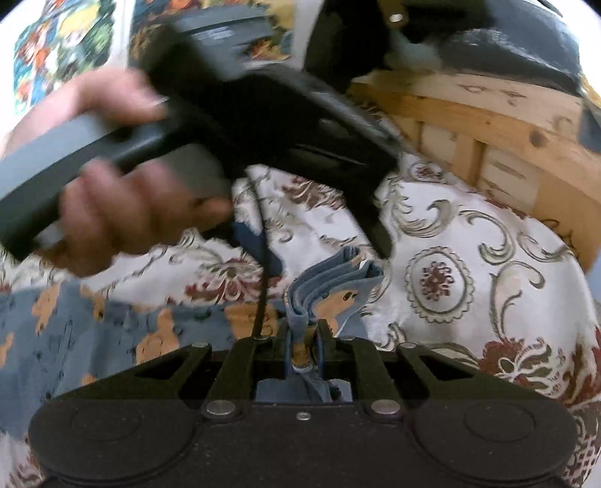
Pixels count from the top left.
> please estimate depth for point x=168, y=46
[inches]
3.5in.
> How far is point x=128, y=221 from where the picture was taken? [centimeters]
9.4cm.
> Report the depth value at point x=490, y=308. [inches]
7.2in.
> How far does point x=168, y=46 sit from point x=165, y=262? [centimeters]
28.0cm.
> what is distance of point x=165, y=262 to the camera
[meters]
0.324m.
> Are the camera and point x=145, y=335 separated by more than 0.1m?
Yes.
